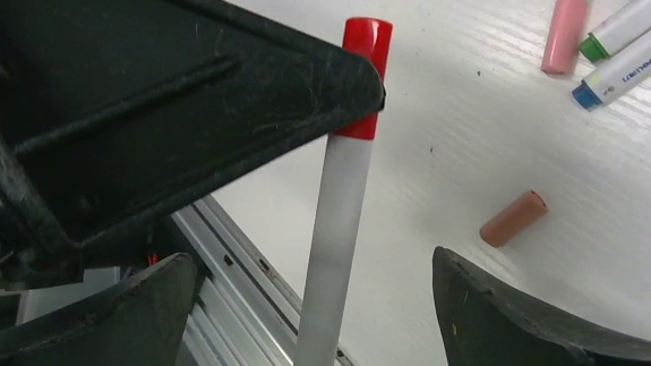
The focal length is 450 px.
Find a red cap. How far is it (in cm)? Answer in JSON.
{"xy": [366, 36], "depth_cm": 11.3}
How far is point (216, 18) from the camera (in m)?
0.10
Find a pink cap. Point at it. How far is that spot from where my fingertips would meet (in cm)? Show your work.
Where the fingertips would meet: pixel (311, 261), depth ≈ 14.9 cm
Pink cap: pixel (570, 10), depth ≈ 18.6 cm
Forward = object depth − fingertip depth = 18.6 − 14.9 = 3.7 cm
Right of the fingertips ≈ 10.7 cm
Down from the fingertips ≈ -10.0 cm
Distance = √(forward² + right² + down²) = √(3.7² + 10.7² + (-10.0)²) = 15.1 cm
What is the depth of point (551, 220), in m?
0.20
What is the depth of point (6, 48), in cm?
8.7
